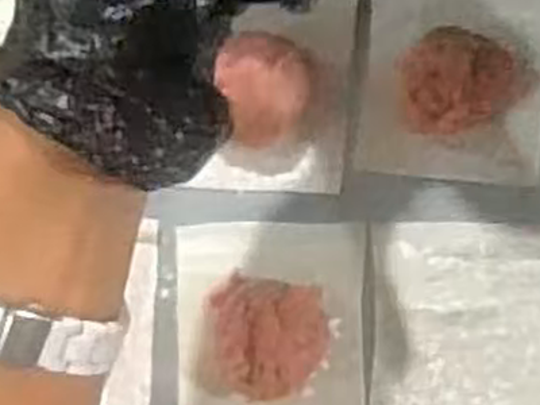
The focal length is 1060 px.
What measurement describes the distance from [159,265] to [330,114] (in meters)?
0.093

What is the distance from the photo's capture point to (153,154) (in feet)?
0.847

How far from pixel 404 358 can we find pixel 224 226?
0.091 metres

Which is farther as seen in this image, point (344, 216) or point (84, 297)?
point (344, 216)

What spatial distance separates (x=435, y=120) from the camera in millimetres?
406

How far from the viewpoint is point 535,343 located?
0.412m

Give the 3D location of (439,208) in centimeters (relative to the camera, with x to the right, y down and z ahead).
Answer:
(6.8, 0.3, 42.6)

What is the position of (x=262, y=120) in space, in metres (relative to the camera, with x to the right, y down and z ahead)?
(-0.003, -0.032, 0.418)

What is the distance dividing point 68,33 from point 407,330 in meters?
0.221

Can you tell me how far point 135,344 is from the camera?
1.382 ft

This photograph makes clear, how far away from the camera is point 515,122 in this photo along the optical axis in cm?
42.7

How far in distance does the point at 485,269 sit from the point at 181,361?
12.7 centimetres

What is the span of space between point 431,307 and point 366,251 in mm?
34

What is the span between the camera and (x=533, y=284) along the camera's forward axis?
1.368 feet

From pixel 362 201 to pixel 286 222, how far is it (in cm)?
3.2

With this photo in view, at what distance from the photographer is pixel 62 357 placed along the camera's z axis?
264mm

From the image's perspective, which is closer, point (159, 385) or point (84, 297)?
point (84, 297)

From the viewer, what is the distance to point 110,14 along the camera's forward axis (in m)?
0.243

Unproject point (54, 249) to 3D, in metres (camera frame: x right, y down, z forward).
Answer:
(-0.053, 0.012, 0.263)

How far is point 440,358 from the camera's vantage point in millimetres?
415
